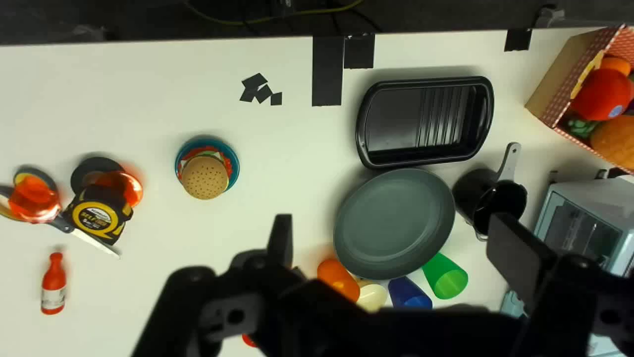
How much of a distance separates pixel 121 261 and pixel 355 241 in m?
0.43

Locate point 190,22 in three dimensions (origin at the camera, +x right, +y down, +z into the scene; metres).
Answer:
(-0.419, -0.516, 1.192)

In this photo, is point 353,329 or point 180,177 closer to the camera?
point 353,329

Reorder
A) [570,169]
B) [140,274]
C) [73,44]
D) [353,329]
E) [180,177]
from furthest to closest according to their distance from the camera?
[570,169] → [140,274] → [180,177] → [73,44] → [353,329]

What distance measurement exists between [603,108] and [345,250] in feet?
1.65

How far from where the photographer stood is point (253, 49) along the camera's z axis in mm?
539

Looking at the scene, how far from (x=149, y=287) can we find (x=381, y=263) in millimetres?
448

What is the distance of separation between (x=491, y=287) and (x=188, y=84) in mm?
829

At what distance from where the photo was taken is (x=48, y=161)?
0.53 m

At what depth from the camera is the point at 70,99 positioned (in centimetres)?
50.6

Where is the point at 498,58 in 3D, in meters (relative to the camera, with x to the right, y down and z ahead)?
(0.318, -0.213, 0.642)

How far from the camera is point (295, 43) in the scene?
552 millimetres

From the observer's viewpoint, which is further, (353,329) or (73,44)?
(73,44)

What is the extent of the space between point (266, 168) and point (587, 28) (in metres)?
0.61

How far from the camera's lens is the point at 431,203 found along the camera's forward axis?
73.8 centimetres

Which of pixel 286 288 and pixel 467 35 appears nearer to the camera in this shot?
pixel 286 288

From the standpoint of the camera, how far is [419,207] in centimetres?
73.5

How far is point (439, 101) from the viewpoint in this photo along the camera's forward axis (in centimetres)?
64.7

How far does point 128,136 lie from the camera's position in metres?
0.55

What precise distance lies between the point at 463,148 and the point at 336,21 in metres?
0.82

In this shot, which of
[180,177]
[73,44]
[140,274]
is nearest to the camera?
[73,44]

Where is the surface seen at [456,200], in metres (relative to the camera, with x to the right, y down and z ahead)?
(0.282, 0.043, 0.741)

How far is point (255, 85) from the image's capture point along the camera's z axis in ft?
1.84
